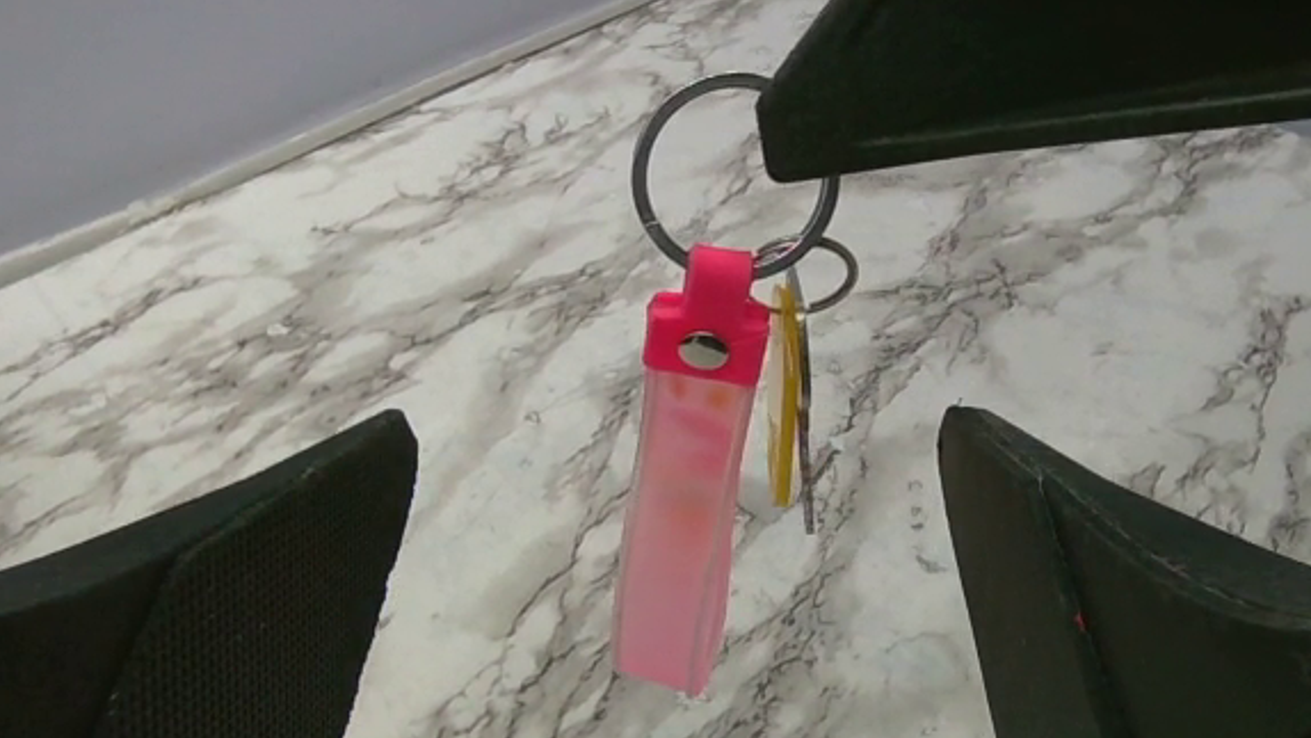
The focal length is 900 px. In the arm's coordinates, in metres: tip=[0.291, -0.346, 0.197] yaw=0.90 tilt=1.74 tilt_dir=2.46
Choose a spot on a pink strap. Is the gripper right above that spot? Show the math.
Pink strap: pixel (695, 407)
Going straight down, the gripper lands at: (677, 429)
Offset right in the picture ≈ 0.004 m
Offset up in the picture ≈ -0.005 m, ignoring height (the point only appears above the landing spot because of the viewpoint)
Picture right, in the arm's axes = (cos(yaw), sin(yaw)) = (cos(0.90), sin(0.90)) = (0.622, 0.783)
Picture up, in the arm's axes = (-sin(yaw), cos(yaw)) = (-0.783, 0.622)
Move = offset right × picture right + offset up × picture up = 0.004 × (0.622, 0.783) + (-0.005) × (-0.783, 0.622) = (0.006, 0.000) m
Goal = tip + move = (0.291, -0.346) + (0.006, 0.000) = (0.297, -0.346) m
Length of the move = √(0.006² + 0.000²) = 0.006 m
Lined up (within 0.02 m)? 0.006 < 0.02, so yes
